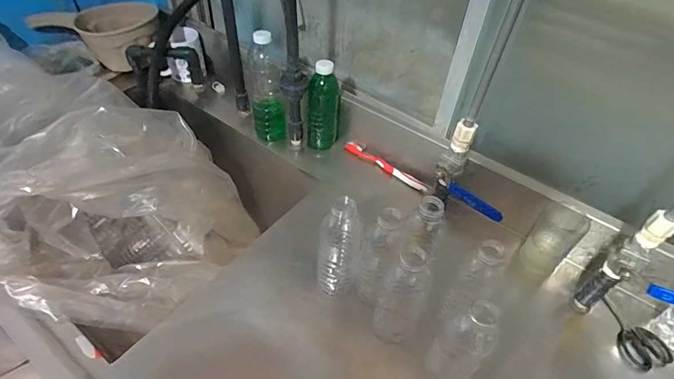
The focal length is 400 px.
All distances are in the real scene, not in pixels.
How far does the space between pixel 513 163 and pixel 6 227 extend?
85.7 cm

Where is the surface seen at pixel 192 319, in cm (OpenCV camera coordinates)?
(-19.5, 17.6, 54.6)

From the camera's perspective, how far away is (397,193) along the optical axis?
2.475 feet

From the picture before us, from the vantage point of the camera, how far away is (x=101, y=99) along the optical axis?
752 mm

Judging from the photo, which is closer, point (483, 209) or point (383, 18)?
point (483, 209)

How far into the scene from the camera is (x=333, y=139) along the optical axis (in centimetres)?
81.9

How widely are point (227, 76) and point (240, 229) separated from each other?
0.39m

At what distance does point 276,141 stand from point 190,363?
475 millimetres

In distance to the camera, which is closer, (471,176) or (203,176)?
(471,176)

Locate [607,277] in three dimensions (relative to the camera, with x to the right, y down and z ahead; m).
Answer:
(0.362, 0.117, 0.541)

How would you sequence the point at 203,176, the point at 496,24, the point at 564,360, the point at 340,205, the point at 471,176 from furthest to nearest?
the point at 203,176 > the point at 471,176 > the point at 496,24 > the point at 564,360 > the point at 340,205

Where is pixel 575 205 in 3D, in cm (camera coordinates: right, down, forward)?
(34.6, 2.3, 58.5)

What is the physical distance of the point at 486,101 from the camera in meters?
0.71

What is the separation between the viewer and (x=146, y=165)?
66.6cm

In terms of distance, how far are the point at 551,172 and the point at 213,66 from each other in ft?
2.52

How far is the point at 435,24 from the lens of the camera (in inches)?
28.53

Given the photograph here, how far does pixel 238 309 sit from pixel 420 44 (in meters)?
0.57

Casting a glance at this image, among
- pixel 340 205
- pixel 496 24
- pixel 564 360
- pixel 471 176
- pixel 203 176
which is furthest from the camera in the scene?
pixel 203 176

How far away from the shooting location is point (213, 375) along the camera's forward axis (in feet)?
1.69

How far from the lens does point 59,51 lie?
3.557 feet

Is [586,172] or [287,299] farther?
[586,172]

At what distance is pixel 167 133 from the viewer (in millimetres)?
726

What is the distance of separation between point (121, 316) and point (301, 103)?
45.6 centimetres
